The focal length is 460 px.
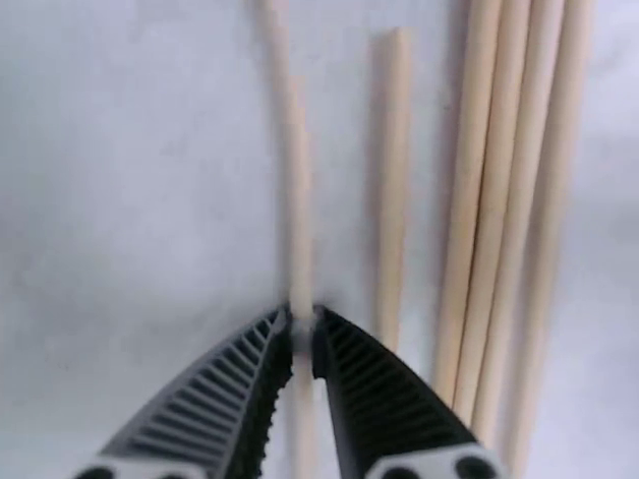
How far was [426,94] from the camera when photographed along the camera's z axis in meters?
0.111

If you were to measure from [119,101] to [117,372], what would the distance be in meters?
0.082

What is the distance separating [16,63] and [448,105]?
0.104 m

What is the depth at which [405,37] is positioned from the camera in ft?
0.347

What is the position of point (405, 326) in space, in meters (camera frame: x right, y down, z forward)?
(0.025, 0.025, 0.133)

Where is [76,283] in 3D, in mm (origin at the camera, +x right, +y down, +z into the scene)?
(-69, 12, 132)

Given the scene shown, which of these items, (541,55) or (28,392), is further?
(28,392)

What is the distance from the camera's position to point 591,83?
10.9cm

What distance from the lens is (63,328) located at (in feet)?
0.451

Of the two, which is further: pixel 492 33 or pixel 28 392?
pixel 28 392

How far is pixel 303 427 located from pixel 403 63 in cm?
10.8

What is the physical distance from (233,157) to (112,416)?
95 millimetres

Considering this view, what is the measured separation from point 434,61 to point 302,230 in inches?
2.08

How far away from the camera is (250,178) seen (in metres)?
0.119

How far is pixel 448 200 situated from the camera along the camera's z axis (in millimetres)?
120

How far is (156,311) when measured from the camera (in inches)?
5.27

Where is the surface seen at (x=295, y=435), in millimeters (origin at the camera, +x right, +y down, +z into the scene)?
(-8, 62, 147)

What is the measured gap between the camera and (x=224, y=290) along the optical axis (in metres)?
0.131

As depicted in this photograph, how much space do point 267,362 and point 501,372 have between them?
73mm

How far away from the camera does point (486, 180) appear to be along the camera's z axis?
0.117 meters
